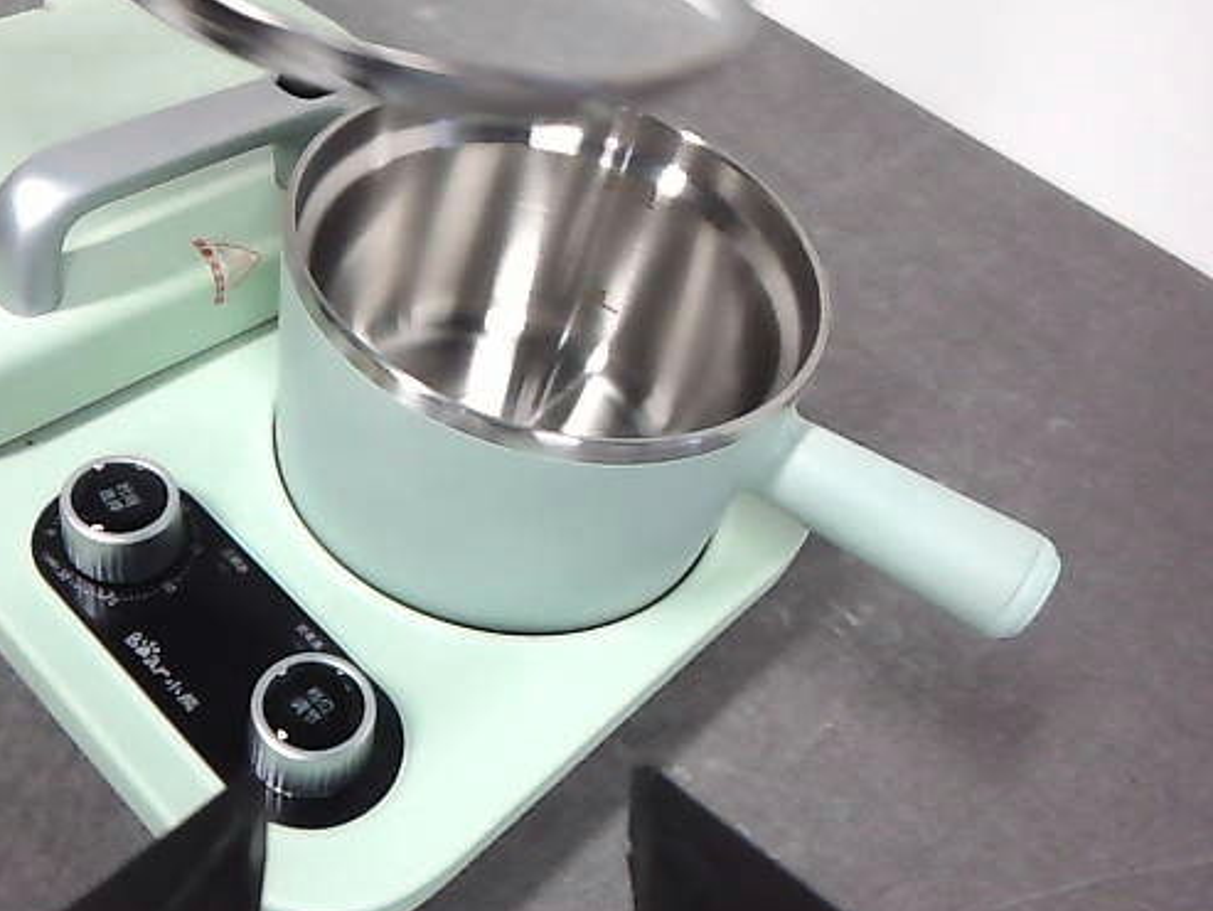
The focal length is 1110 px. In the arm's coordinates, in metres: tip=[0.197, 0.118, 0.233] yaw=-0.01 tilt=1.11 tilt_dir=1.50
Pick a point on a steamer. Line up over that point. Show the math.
Steamer: at (525, 486)
Where the gripper would land: below the picture
Offset right in the picture ≈ 0.031 m
Offset up in the picture ≈ 0.137 m
Picture right, in the arm's axes = (cos(yaw), sin(yaw)) = (cos(-0.01), sin(-0.01)) = (1.000, -0.010)
Picture up, in the arm's axes = (-sin(yaw), cos(yaw)) = (0.010, 1.000)
Move = offset right * picture right + offset up * picture up = 0.031 * (1.000, -0.010) + 0.137 * (0.010, 1.000) = (0.032, 0.137) m
Target = tip + move = (0.197, 0.118) + (0.032, 0.137) = (0.229, 0.255) m
Distance to move = sqrt(0.032^2 + 0.137^2) = 0.141 m
Lined up to begin with (within 0.02 m)? 0.141 >= 0.02, so no
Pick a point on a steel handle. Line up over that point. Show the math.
Steel handle: at (94, 190)
Where the gripper would land: below the picture
Offset right in the picture ≈ -0.093 m
Offset up in the picture ≈ 0.227 m
Picture right, in the arm's axes = (cos(yaw), sin(yaw)) = (cos(-0.01), sin(-0.01)) = (1.000, -0.010)
Picture up, in the arm's axes = (-sin(yaw), cos(yaw)) = (0.010, 1.000)
Move = offset right * picture right + offset up * picture up = -0.093 * (1.000, -0.010) + 0.227 * (0.010, 1.000) = (-0.091, 0.228) m
Target = tip + move = (0.197, 0.118) + (-0.091, 0.228) = (0.106, 0.346) m
Distance to move = sqrt((-0.091)^2 + 0.228^2) = 0.245 m
Lined up to begin with (within 0.02 m)? 0.245 >= 0.02, so no
